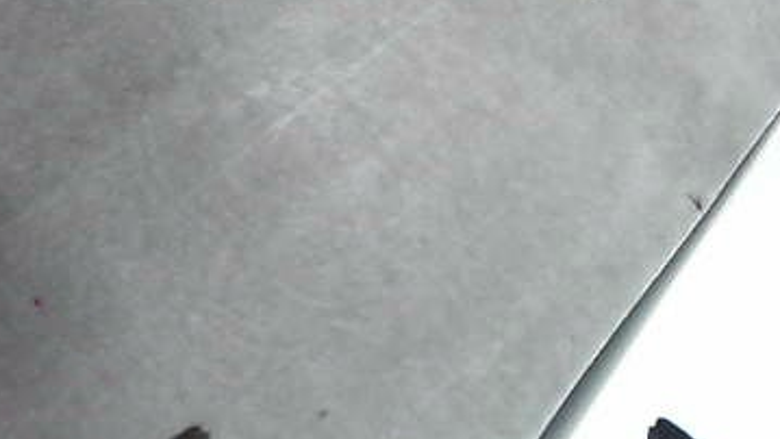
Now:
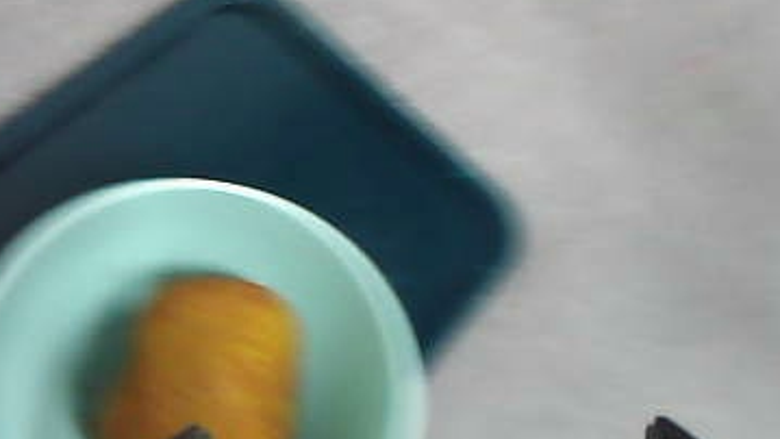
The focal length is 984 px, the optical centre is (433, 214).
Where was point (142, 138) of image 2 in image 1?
out of view
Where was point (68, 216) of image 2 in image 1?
out of view
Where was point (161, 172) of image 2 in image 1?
out of view
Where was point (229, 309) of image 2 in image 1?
out of view
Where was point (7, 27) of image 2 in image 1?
out of view
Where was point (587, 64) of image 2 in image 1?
out of view
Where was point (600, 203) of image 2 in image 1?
out of view
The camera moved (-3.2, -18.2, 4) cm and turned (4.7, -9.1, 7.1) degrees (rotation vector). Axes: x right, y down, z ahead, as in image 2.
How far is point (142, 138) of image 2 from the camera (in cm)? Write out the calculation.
Same point in image 1: out of view, so can't triangulate
Estimated depth ≈ 36.4 cm
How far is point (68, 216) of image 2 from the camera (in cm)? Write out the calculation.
Same point in image 1: out of view, so can't triangulate
Estimated depth ≈ 28.5 cm
